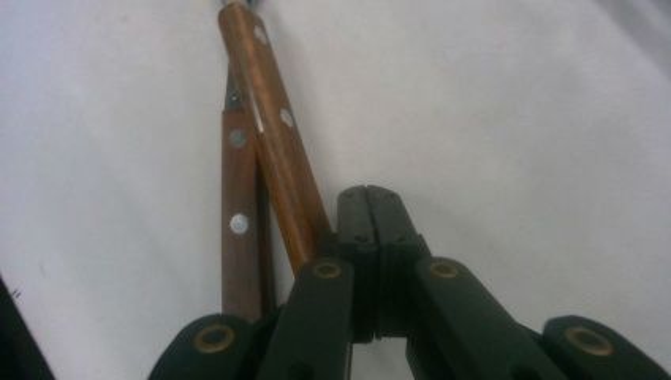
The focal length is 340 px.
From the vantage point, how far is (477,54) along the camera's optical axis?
0.11 meters

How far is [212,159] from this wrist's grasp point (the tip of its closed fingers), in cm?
5.5

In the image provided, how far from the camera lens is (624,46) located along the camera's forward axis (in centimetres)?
10.9

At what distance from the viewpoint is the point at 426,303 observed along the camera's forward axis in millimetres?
63

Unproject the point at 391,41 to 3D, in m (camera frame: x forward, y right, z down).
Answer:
(0.117, 0.020, -0.051)

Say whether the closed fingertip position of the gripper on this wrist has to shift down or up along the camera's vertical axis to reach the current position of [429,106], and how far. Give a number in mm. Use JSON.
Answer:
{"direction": "up", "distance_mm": 36}

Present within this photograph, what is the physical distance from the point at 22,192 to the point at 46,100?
0.04 meters

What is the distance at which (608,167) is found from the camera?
106mm

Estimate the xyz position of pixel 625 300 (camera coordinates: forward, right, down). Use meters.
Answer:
(0.101, 0.087, 0.032)

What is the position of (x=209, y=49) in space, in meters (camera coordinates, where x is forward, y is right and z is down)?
(0.123, -0.045, -0.051)

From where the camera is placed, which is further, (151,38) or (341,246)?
(151,38)

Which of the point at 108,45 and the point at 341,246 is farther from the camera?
the point at 108,45

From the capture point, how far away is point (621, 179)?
105 millimetres

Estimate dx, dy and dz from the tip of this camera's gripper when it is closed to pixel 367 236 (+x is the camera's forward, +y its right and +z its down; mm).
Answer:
(-36, -2, 2)

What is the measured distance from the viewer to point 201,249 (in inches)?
4.56

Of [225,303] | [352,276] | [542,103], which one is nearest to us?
[352,276]

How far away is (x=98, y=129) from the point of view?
0.12m

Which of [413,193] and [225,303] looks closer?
[225,303]

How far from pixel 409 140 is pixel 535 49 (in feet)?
0.17

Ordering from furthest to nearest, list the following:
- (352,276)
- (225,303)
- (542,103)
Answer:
1. (542,103)
2. (225,303)
3. (352,276)

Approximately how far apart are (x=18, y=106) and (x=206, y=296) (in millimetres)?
103

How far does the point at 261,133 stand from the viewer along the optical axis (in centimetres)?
10.1

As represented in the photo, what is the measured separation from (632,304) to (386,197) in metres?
0.08

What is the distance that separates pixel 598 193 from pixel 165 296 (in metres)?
0.14

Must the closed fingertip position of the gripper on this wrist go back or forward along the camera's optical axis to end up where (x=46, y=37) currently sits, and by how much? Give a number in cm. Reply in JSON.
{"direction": "forward", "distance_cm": 1.8}

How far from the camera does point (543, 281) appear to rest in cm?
10.4
